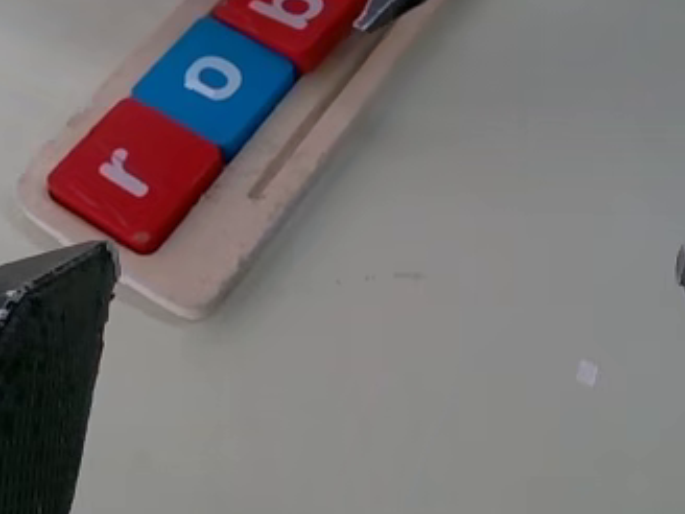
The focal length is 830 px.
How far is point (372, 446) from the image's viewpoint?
17.4 centimetres

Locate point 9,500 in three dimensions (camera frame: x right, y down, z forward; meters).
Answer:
(-0.029, 0.021, 0.071)

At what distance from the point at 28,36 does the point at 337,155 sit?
0.091 m

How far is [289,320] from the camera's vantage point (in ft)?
0.609

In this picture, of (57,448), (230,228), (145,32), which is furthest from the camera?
(145,32)

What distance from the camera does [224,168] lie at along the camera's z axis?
0.197 meters

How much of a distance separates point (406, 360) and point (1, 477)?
12.1cm

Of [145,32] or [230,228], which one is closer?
[230,228]

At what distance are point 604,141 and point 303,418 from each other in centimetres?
10.3

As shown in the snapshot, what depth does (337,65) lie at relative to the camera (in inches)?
8.35

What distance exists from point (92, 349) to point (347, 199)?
0.369 ft

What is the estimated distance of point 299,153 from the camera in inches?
7.89

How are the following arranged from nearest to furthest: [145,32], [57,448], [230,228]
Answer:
[57,448]
[230,228]
[145,32]

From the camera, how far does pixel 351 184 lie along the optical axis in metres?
0.201

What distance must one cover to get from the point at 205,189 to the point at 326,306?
0.040 metres

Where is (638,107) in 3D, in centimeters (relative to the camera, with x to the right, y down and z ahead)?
(7.7, -3.9, 21.3)

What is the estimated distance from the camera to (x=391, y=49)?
21.7cm

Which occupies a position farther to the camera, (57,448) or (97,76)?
(97,76)

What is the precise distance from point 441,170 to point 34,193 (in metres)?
0.098

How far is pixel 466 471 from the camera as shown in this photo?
17.2 centimetres

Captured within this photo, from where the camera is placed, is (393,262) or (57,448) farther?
(393,262)

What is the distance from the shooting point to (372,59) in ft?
0.703

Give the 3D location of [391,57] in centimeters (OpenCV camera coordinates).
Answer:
(1.3, -5.3, 21.5)
